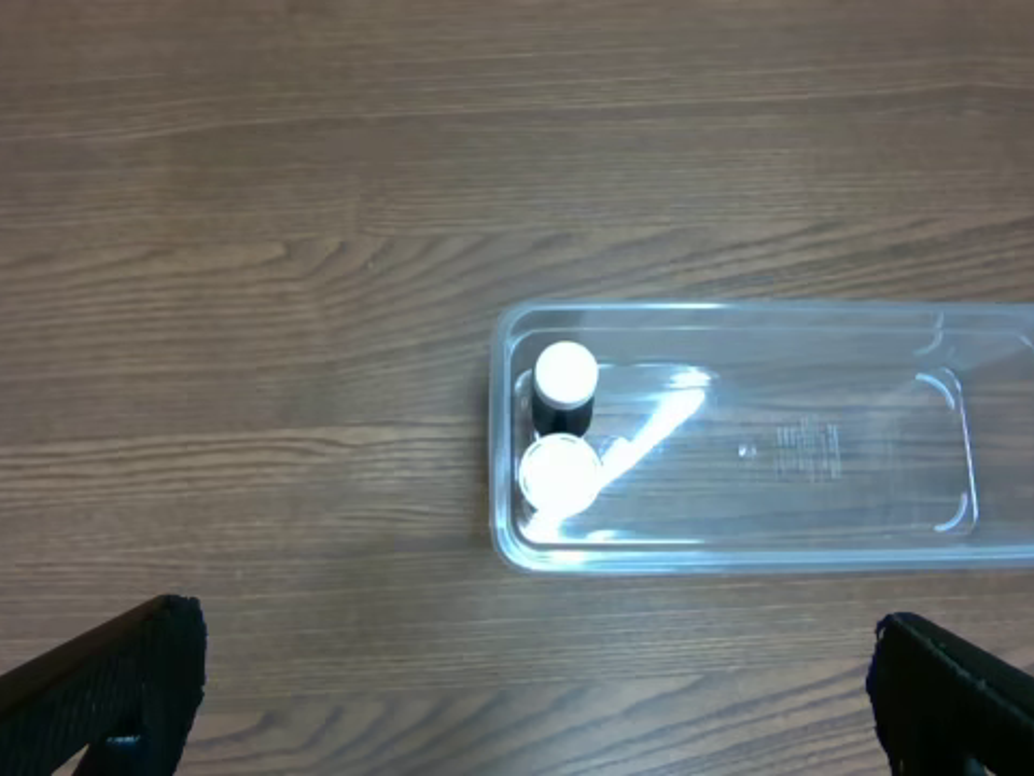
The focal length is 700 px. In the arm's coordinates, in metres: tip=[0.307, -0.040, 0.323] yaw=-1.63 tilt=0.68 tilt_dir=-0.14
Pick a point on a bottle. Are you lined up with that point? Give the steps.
Bottle: pixel (567, 367)
Where the gripper would land if lowered vertically: (495, 569)
Offset right in the image: about 0.029 m
Offset up in the image: about 0.094 m
Image right, in the arm's axes = (cos(yaw), sin(yaw)) = (cos(-1.63), sin(-1.63)) = (-0.059, -0.998)
Image up, in the arm's axes = (-sin(yaw), cos(yaw)) = (0.998, -0.059)
Move = offset right * image right + offset up * image up = 0.029 * (-0.059, -0.998) + 0.094 * (0.998, -0.059) = (0.092, -0.034) m
Goal = tip + move = (0.307, -0.040) + (0.092, -0.034) = (0.399, -0.074) m
Distance to move = sqrt(0.092^2 + (-0.034)^2) = 0.098 m
Lined up (within 0.02 m)? 0.098 >= 0.02, so no
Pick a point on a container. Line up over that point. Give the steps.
Container: pixel (826, 434)
Where the gripper would land if lowered vertically: (495, 569)
Offset right in the image: about 0.209 m
Offset up in the image: about 0.085 m
Image right, in the arm's axes = (cos(yaw), sin(yaw)) = (cos(-1.63), sin(-1.63)) = (-0.059, -0.998)
Image up, in the arm's axes = (-sin(yaw), cos(yaw)) = (0.998, -0.059)
Move = offset right * image right + offset up * image up = 0.209 * (-0.059, -0.998) + 0.085 * (0.998, -0.059) = (0.072, -0.214) m
Goal = tip + move = (0.307, -0.040) + (0.072, -0.214) = (0.379, -0.254) m
Distance to move = sqrt(0.072^2 + (-0.214)^2) = 0.226 m
Lined up before the move (within 0.02 m)? 0.226 >= 0.02, so no
